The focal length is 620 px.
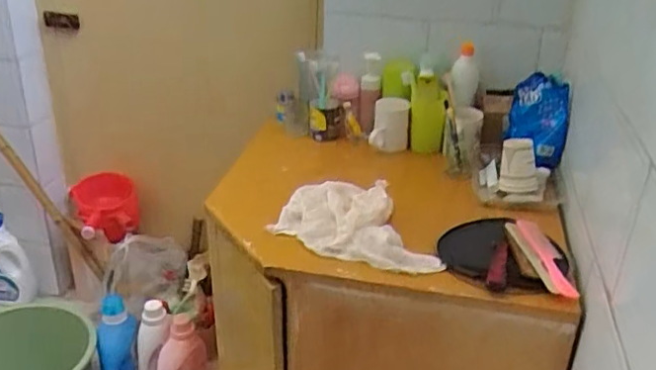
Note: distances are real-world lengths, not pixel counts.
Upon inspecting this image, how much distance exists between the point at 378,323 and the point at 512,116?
0.554m

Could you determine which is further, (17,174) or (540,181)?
(17,174)

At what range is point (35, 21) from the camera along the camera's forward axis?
6.587 feet

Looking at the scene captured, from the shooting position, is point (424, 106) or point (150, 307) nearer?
point (424, 106)

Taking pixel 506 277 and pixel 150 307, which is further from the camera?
pixel 150 307

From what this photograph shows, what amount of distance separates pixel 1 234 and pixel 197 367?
868 millimetres

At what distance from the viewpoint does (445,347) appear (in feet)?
3.174

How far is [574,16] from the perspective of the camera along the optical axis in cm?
131.9

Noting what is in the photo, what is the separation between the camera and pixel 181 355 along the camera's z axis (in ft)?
5.233

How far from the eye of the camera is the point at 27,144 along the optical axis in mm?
1944

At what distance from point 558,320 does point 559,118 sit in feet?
1.569

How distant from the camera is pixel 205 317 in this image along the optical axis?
1.753 meters

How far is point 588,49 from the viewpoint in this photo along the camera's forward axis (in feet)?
4.045

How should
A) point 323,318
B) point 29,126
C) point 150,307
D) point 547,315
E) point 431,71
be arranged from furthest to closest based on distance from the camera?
point 29,126 > point 150,307 > point 431,71 > point 323,318 > point 547,315

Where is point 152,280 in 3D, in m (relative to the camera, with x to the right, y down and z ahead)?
(-0.507, 0.276, 1.791)

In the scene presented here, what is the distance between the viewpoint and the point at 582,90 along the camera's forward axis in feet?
4.012

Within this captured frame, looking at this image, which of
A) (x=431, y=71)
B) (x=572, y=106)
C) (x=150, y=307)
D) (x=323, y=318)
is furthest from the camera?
(x=150, y=307)

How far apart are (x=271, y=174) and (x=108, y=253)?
0.762 meters

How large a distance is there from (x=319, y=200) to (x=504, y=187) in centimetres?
38.2

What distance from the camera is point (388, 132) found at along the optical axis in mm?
1372

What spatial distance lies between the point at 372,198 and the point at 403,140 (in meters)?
0.337

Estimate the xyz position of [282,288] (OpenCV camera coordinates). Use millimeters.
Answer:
(-76, 171, 1027)

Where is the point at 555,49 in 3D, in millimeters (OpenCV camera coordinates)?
(510, -302, 1395)
